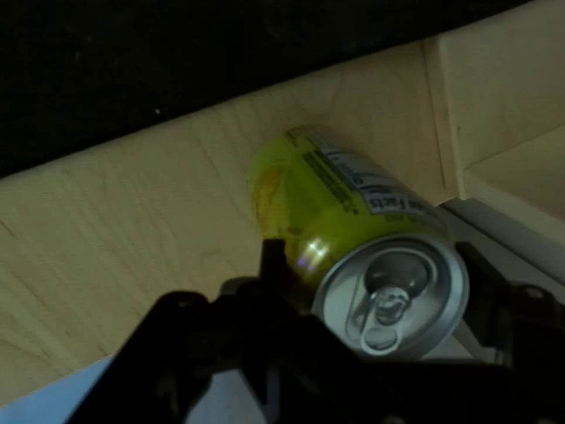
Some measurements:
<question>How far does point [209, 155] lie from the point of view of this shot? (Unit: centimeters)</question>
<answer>22.9 centimetres</answer>
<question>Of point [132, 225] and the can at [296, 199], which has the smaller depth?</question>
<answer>the can at [296, 199]</answer>
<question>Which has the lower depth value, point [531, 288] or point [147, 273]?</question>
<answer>point [531, 288]</answer>
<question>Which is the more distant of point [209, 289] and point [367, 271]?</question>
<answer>point [209, 289]</answer>
